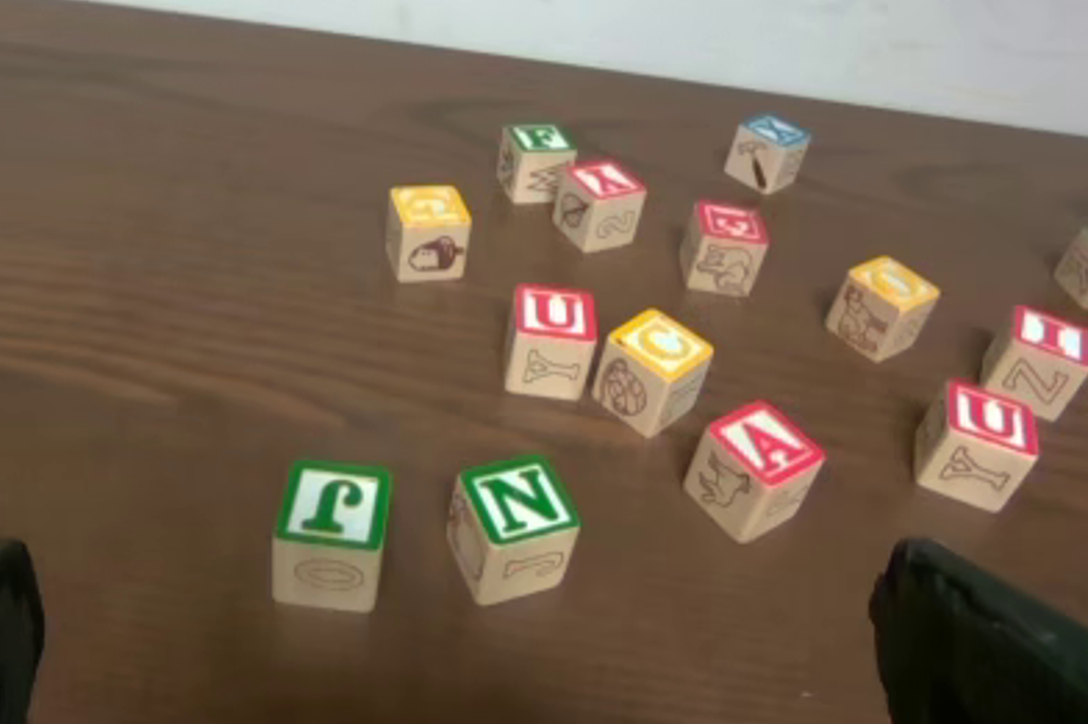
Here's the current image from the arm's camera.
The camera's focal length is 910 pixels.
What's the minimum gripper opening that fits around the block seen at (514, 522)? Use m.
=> 0.04m, roughly.
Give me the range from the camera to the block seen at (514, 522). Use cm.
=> Roughly 26cm.
